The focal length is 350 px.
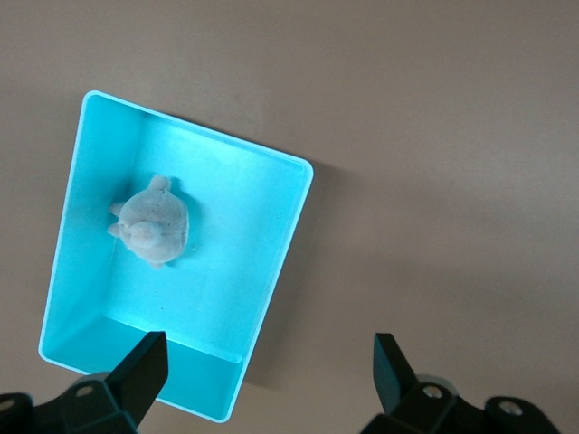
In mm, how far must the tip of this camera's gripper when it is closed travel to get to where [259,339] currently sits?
352

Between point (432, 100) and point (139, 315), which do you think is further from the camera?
point (139, 315)

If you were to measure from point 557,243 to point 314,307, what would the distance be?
0.317 meters

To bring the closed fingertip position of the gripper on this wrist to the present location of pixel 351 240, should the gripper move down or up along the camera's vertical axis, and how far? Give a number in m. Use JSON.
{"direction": "up", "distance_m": 0.036}

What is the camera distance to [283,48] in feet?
1.356

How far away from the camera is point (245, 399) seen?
0.520m

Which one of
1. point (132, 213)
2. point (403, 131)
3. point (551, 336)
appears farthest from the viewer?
point (551, 336)

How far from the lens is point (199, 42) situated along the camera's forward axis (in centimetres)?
42.0

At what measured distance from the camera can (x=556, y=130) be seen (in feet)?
1.335

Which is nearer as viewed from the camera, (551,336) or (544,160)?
(544,160)

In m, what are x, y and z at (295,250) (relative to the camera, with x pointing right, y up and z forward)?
(0.004, -0.038, 0.464)

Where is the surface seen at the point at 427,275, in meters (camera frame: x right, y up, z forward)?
(0.176, -0.071, 0.456)

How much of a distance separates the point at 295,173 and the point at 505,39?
0.925 feet

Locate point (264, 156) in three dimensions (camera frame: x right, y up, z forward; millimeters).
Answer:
(-35, 81, 441)

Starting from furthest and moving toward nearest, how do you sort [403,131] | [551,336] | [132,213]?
[551,336], [403,131], [132,213]

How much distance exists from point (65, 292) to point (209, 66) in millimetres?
324

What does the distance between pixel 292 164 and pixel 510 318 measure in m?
0.351

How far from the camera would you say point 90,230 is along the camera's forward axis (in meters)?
0.424

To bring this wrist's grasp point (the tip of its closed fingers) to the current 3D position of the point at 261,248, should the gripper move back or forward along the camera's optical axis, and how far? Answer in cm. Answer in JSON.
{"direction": "forward", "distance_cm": 30.2}

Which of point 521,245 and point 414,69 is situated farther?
point 521,245

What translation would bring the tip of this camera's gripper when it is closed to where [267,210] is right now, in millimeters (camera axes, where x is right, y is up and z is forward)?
(-22, 76, 291)

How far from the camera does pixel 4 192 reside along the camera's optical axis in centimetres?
48.3

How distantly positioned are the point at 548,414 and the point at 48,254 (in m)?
0.738

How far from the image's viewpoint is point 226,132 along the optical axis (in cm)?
44.0

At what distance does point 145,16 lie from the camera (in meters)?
0.419

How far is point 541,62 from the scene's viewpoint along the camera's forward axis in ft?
1.292

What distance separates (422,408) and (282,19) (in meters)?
0.426
